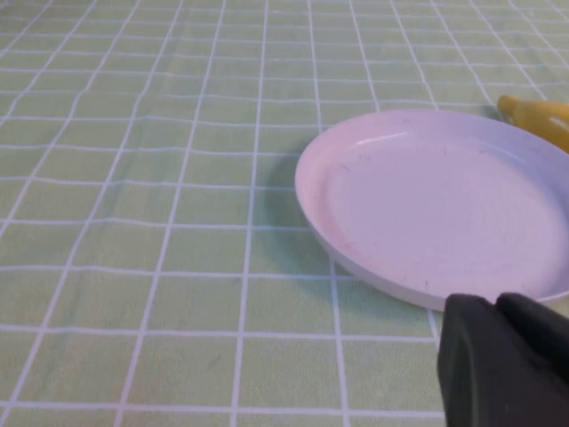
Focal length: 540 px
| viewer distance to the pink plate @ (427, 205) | 0.345 m |
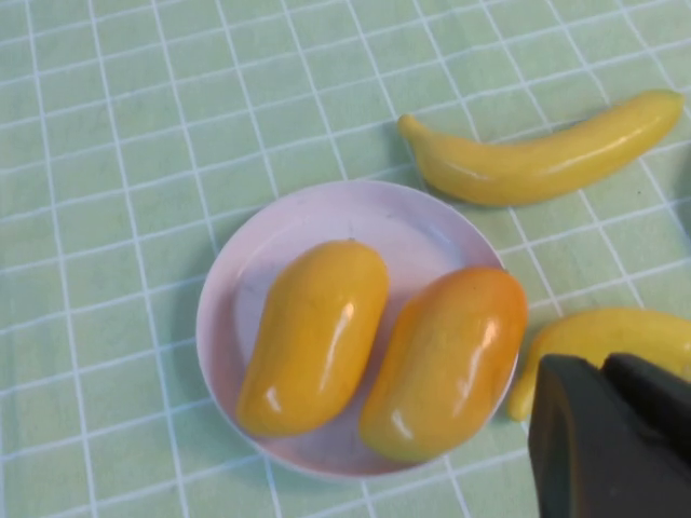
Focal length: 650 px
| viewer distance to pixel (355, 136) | 0.462 m |
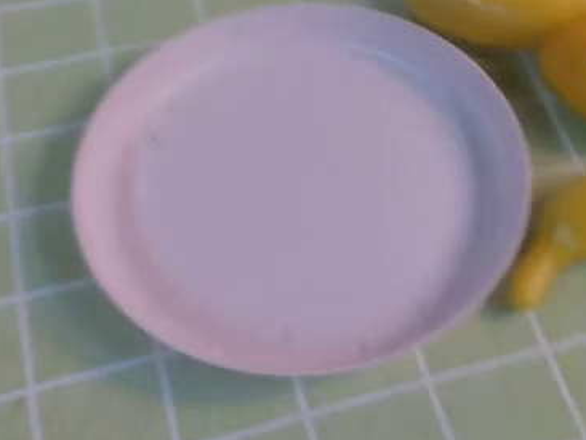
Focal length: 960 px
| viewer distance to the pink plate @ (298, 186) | 0.417 m |
